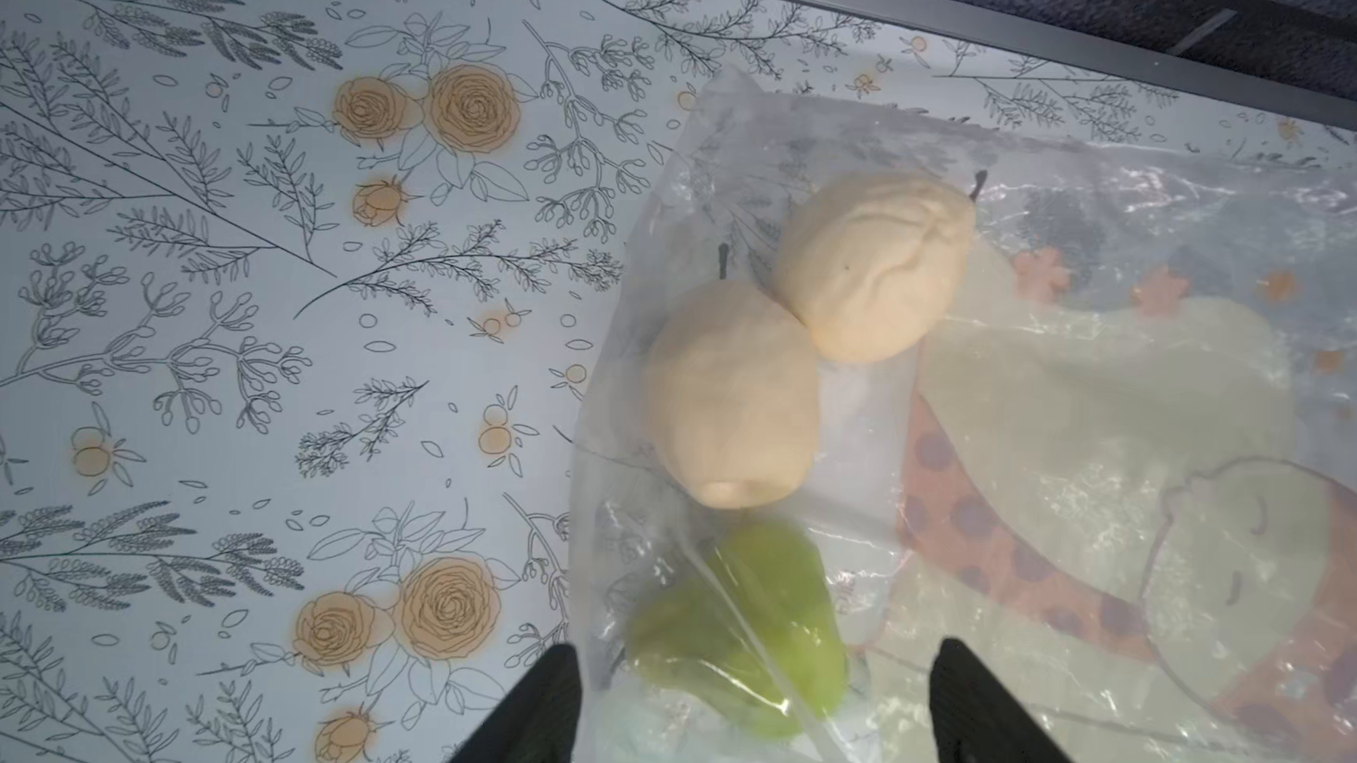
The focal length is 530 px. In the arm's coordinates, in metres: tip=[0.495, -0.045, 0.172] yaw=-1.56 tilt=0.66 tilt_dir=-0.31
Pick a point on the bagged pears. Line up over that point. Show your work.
Bagged pears: pixel (733, 403)
Where the gripper would land: (669, 537)
Error right in the image: about 0.014 m
Error up in the image: about 0.051 m
Image right, in the arm's axes = (cos(yaw), sin(yaw)) = (cos(-1.56), sin(-1.56)) = (0.011, -1.000)
Image up, in the arm's axes = (-sin(yaw), cos(yaw)) = (1.000, 0.011)
Move = error right * image right + error up * image up = 0.014 * (0.011, -1.000) + 0.051 * (1.000, 0.011) = (0.051, -0.013) m
New position = tip + move = (0.495, -0.045) + (0.051, -0.013) = (0.546, -0.058) m
Length of the move = sqrt(0.051^2 + (-0.013)^2) = 0.053 m
Lined up to begin with (within 0.02 m)? 0.053 >= 0.02, so no
